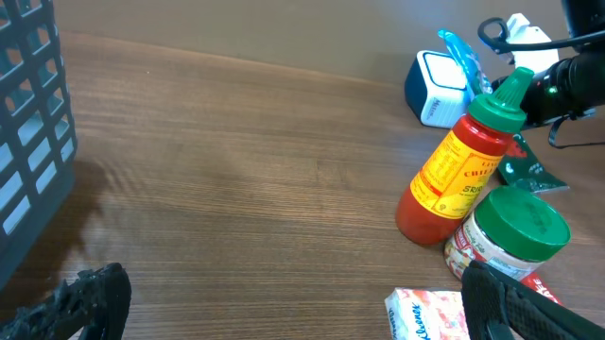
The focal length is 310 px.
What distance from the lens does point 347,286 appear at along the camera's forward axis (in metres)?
0.268

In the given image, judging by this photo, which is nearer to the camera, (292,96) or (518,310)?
(518,310)

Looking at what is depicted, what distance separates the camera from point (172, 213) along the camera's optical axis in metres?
0.291

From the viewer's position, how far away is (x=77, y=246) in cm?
24.8

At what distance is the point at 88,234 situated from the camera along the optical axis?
10.18 inches

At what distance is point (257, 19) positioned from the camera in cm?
53.8

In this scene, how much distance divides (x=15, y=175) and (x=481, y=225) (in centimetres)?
35.0

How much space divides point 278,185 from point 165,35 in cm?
39.3

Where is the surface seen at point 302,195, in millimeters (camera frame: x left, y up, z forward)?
(0, -27, 342)

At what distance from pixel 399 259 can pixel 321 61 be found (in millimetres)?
424

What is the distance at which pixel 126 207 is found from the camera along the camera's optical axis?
286 mm

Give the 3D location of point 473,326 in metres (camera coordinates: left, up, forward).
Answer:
(-0.048, -0.044, 0.085)

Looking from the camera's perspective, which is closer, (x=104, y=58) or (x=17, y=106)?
(x=17, y=106)

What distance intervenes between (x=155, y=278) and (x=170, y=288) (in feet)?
0.052

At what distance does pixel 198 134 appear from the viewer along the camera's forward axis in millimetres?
387

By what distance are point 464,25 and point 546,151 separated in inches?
10.68

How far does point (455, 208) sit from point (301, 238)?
0.145m

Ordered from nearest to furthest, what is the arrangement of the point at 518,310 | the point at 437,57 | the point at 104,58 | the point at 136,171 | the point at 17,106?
the point at 518,310
the point at 17,106
the point at 136,171
the point at 104,58
the point at 437,57

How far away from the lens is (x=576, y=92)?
0.300 metres

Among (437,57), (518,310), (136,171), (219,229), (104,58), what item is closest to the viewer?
(518,310)

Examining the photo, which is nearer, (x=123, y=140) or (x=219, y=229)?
(x=219, y=229)

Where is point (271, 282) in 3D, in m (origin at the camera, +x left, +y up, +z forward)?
(0.026, -0.094, 0.258)

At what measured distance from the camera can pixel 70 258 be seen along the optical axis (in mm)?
241
